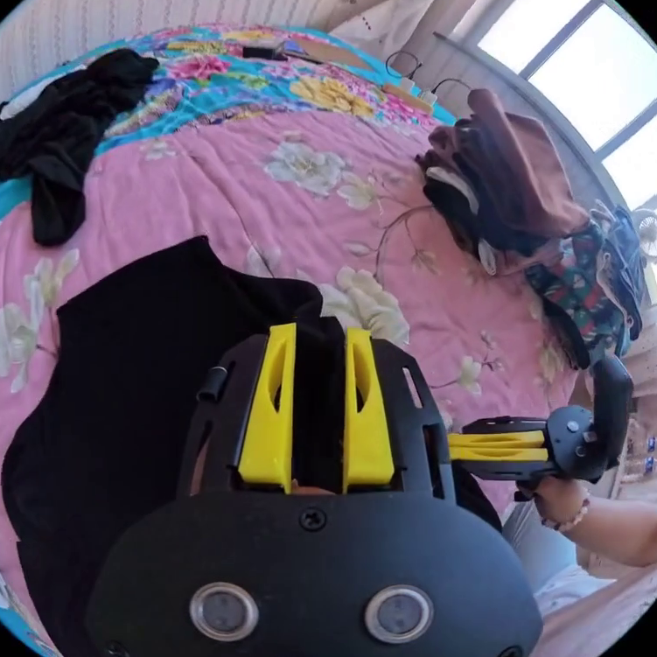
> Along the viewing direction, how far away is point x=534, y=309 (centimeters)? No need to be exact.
Roughly 39 cm.
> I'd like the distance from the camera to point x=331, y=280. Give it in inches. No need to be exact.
Roughly 10 in.
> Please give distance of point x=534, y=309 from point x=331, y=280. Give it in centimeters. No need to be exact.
Roughly 43 cm.
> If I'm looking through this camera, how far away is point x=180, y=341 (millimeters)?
Roughly 172 mm.
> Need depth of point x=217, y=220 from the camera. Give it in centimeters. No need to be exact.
Roughly 21 cm.
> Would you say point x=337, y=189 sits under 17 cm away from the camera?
No.
